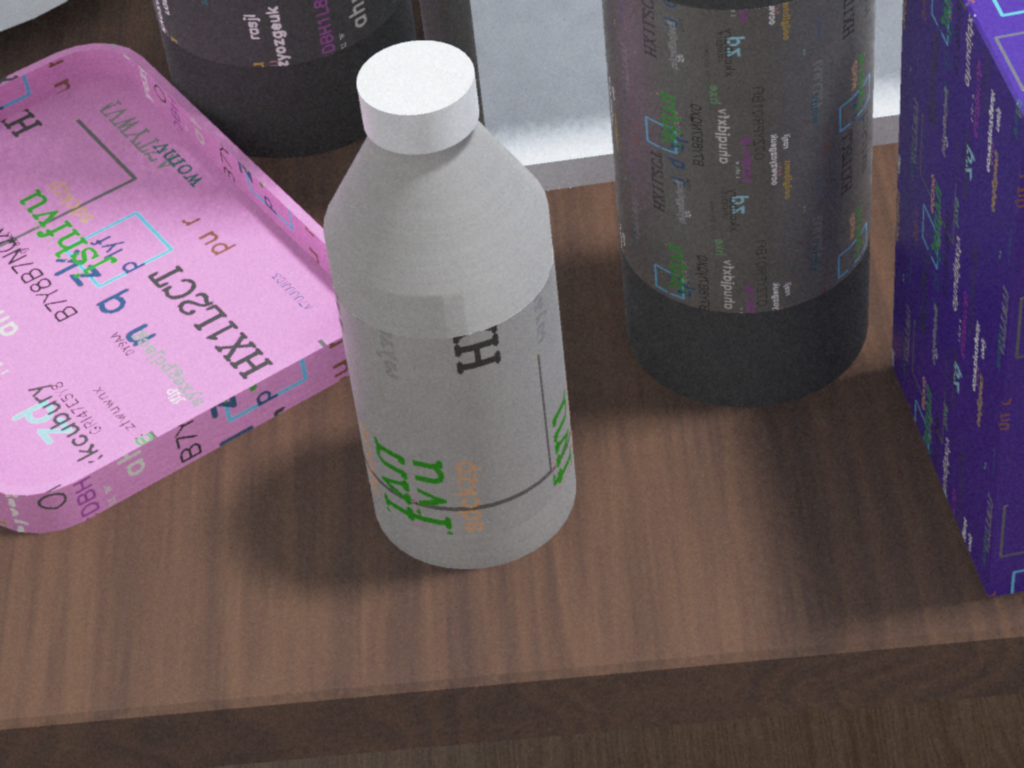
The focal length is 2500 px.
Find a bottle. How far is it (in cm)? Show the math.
Pixel: (450, 320)
Edges: (340, 323), (556, 285)
Apparent span = √((556 − 340)² + (323 − 285)²) = 219 px
True span ≈ 5.9 cm
Depth = focal length × true span / apparent span = 2500 × 5.9 / 219 = 67.4 cm
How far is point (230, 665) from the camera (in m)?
0.707
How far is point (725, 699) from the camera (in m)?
0.706
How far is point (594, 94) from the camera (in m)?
0.854
